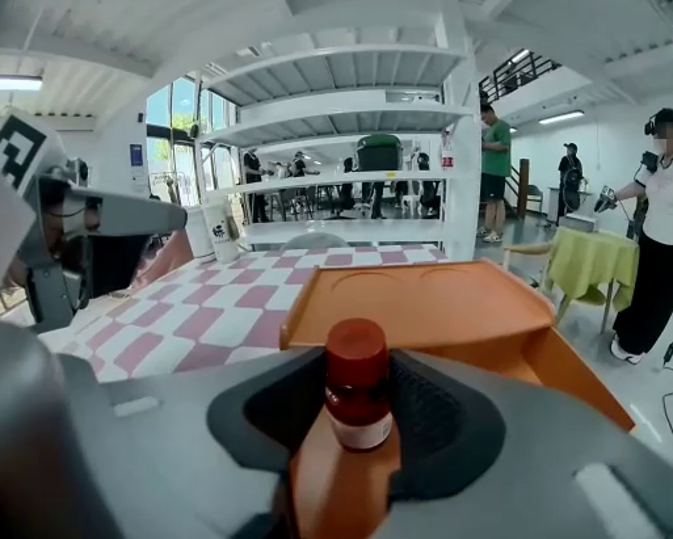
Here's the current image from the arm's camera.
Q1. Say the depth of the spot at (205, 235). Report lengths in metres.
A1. 0.535 metres.

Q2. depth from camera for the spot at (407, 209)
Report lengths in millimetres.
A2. The camera is 4147 millimetres from the spot at (407, 209).

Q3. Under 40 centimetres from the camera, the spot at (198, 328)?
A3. yes

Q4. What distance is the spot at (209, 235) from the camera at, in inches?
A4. Approximately 21.3 inches.

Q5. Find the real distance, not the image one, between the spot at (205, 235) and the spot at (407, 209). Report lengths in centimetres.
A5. Somewhere around 431.5 centimetres.

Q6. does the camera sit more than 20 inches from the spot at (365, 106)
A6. yes

